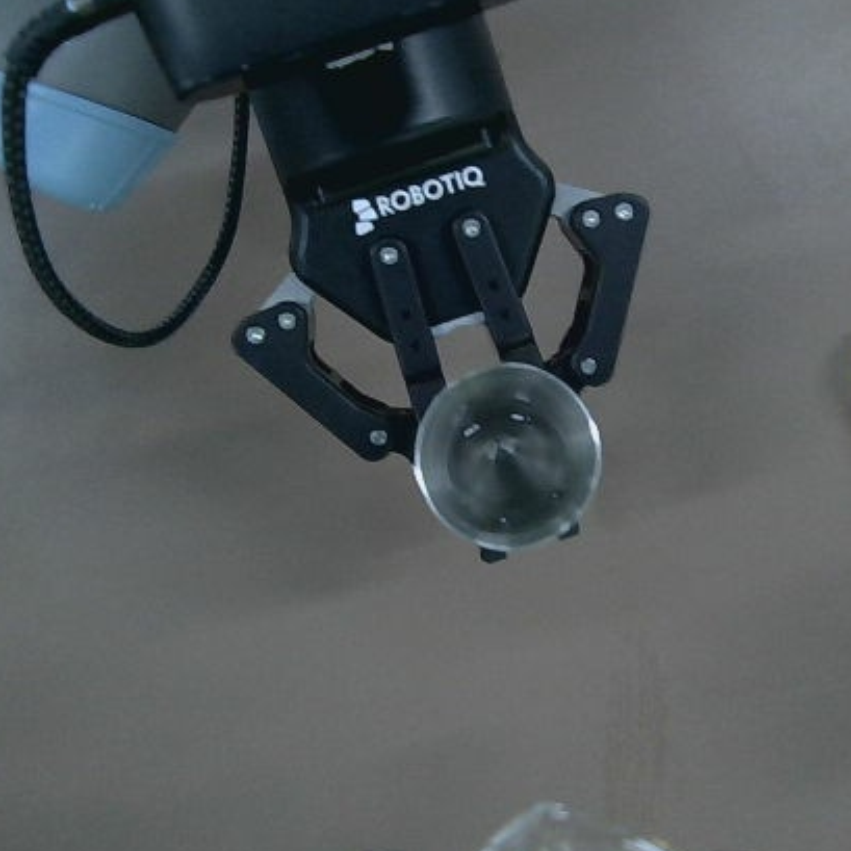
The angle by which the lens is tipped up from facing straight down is 31 degrees.
